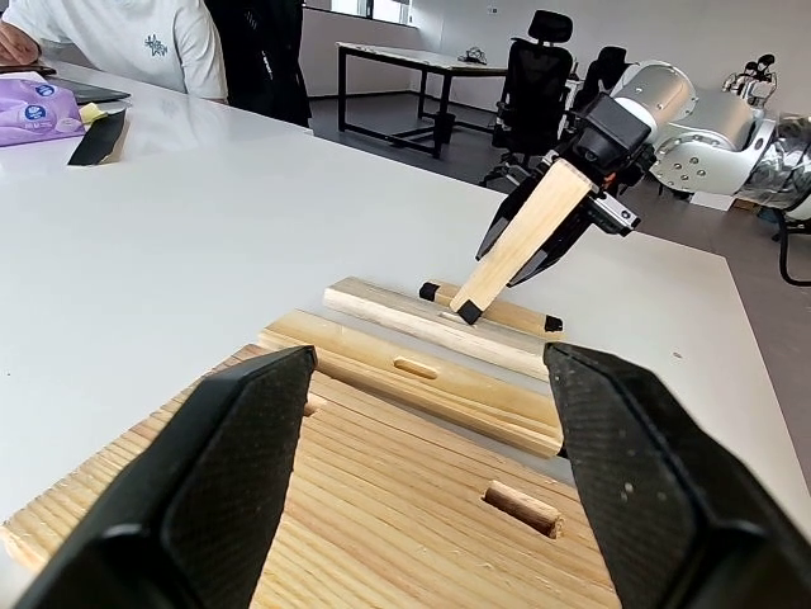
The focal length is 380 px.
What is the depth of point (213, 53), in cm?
92.7
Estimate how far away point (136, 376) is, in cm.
25.0
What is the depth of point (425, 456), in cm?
20.5
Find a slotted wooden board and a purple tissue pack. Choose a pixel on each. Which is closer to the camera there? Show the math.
Slotted wooden board: at (389, 525), depth ≈ 17.4 cm
Purple tissue pack: at (38, 111), depth ≈ 50.3 cm
Compare the depths: 17.4 < 50.3
Answer: slotted wooden board
